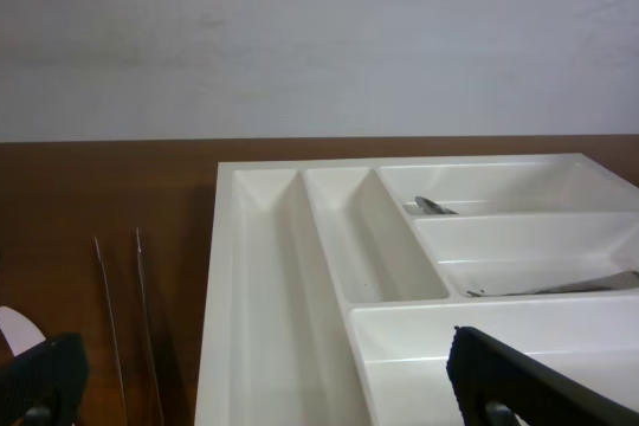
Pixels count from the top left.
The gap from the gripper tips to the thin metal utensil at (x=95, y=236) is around 35 centimetres.
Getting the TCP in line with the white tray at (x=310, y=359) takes 3 centimetres right and 15 centimetres down.
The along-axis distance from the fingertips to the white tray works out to 13 centimetres.
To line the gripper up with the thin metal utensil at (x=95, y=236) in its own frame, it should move 18 centimetres left and 12 centimetres down.
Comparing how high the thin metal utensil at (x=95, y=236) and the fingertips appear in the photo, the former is higher.
